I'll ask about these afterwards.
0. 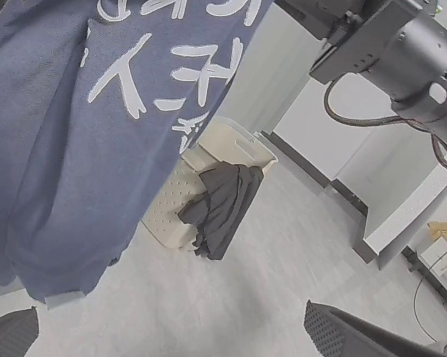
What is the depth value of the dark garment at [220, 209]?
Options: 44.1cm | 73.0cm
73.0cm
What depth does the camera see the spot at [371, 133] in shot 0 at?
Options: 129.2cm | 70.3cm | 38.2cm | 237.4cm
237.4cm
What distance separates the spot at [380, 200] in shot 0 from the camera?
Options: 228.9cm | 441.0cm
228.9cm
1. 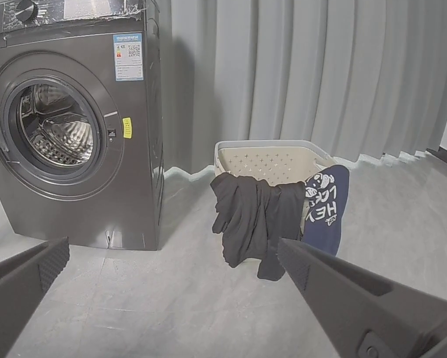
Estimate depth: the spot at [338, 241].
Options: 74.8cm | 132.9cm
74.8cm
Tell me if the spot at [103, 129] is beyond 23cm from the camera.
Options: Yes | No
Yes
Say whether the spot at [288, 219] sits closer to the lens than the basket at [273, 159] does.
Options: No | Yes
Yes
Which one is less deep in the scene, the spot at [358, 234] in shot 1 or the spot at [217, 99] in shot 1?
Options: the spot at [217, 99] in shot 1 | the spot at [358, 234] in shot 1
the spot at [358, 234] in shot 1
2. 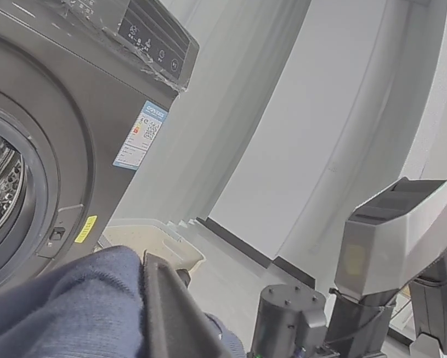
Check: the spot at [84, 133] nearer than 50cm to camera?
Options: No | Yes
Yes
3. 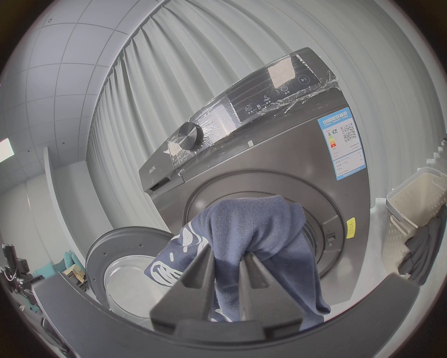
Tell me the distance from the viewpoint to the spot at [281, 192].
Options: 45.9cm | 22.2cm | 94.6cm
22.2cm
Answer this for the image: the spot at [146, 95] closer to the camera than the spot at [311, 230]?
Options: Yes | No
No
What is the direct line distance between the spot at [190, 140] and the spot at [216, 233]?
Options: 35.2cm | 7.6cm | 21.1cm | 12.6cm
21.1cm
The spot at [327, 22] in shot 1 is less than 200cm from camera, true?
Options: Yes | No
Yes
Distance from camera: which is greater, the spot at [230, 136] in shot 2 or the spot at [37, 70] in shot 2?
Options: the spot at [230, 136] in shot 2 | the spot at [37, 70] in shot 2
the spot at [230, 136] in shot 2
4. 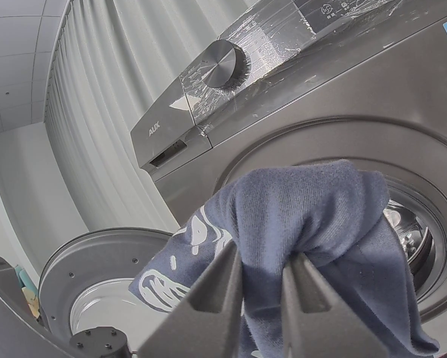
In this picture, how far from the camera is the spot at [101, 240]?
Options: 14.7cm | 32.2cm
32.2cm
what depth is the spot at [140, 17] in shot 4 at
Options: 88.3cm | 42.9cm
88.3cm
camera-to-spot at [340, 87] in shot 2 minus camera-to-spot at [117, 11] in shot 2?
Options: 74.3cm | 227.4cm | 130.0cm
227.4cm
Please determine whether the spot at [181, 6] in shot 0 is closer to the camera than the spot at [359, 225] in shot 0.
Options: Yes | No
Yes
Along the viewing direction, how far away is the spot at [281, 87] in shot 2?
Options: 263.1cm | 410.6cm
263.1cm
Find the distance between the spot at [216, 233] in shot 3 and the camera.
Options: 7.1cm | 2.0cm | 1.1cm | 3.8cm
7.1cm
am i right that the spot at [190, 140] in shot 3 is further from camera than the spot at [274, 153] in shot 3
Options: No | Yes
Yes
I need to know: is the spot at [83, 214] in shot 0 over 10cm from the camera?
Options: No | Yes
Yes
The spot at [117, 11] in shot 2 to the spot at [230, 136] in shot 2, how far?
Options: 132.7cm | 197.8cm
197.8cm
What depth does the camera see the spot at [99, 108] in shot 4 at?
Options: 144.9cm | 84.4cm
144.9cm
